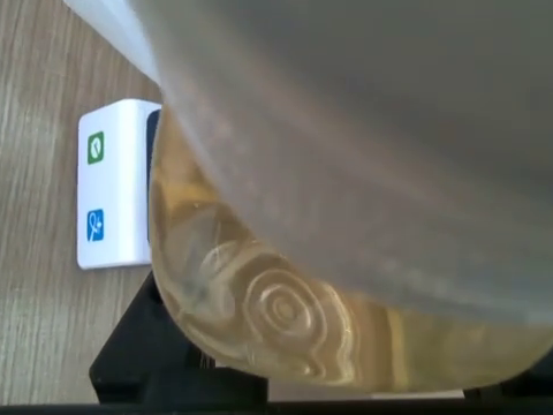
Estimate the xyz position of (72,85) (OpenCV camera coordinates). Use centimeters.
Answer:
(-12.7, -7.6, 23.7)

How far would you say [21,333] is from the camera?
0.204 m

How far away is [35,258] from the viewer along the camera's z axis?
0.212 metres

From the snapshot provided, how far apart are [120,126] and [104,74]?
6.7 cm

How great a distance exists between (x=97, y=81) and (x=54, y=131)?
46 mm

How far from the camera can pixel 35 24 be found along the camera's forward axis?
225 mm

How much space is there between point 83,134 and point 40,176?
34 mm

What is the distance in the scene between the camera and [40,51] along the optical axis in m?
0.226

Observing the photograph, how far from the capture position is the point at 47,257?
217 mm

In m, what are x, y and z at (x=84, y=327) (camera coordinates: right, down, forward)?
(-0.113, 0.071, 0.227)

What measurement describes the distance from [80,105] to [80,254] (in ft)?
0.307

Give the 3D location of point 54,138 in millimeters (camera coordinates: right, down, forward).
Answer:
(-131, -41, 227)

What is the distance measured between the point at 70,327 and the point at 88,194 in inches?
3.08

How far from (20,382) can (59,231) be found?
0.081m

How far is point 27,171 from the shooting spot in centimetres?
21.4

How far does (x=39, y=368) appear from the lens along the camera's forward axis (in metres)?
0.208

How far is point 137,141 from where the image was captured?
0.682 feet

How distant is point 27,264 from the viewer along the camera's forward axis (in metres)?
0.209
